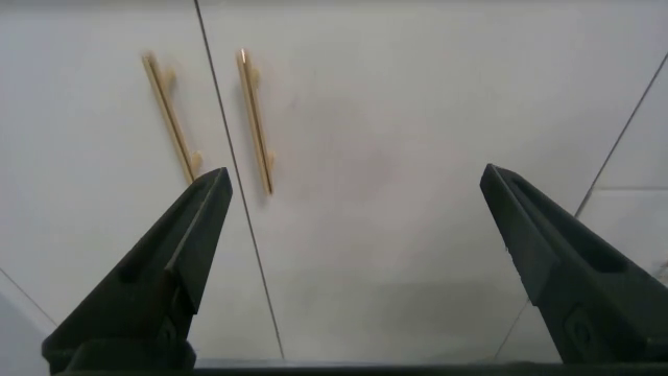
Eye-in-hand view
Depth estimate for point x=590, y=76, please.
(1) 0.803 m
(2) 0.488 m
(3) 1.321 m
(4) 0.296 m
(4) 0.296 m
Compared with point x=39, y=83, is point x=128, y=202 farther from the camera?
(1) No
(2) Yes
(2) Yes
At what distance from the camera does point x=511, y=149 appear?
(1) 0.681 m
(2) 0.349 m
(2) 0.349 m
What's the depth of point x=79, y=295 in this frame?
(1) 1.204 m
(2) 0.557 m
(2) 0.557 m
